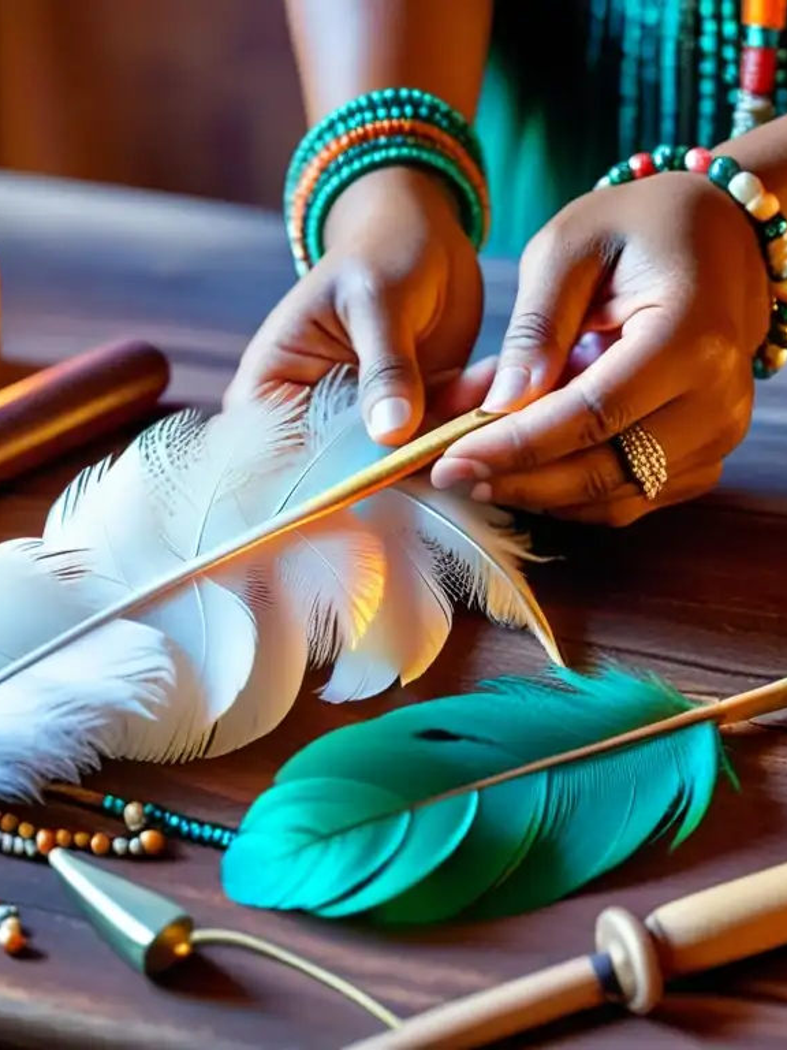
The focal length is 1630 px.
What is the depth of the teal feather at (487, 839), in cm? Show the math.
Endpoints: (222, 881), (720, 734)
Real size ~ 22.7 cm
Apparent size = sqrt((720 - 222)**2 + (881 - 734)**2) = 519 px
Distance = focal length * real size / apparent size = 1630 * 22.7 / 519 = 71.3 cm
